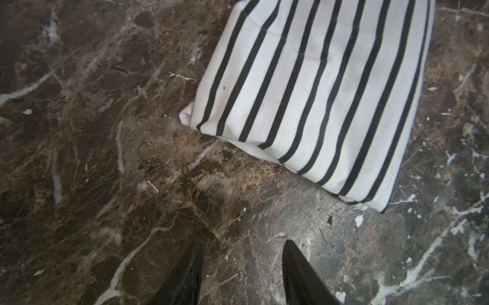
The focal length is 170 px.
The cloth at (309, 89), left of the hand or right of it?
Right
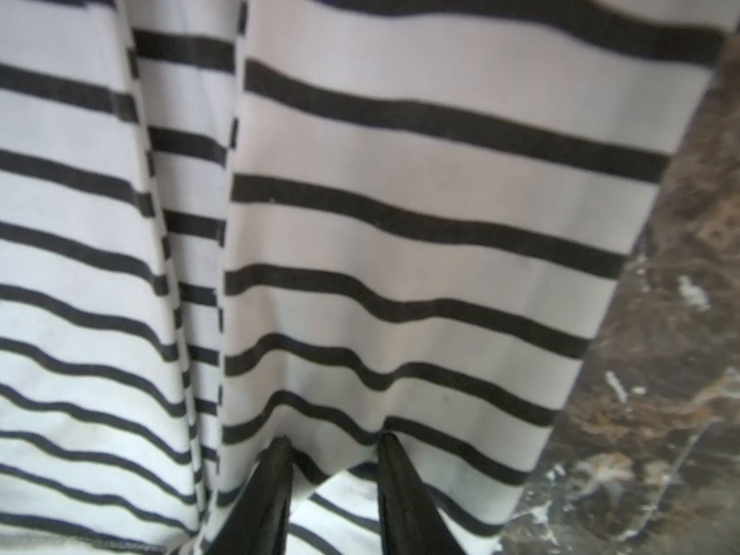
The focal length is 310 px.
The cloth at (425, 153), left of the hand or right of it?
Right
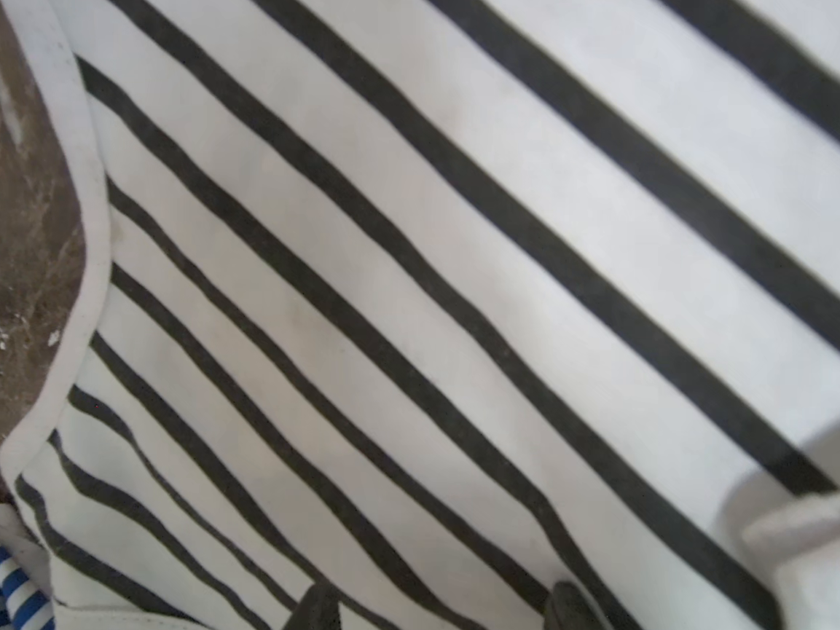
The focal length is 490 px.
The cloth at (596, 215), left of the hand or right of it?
Right
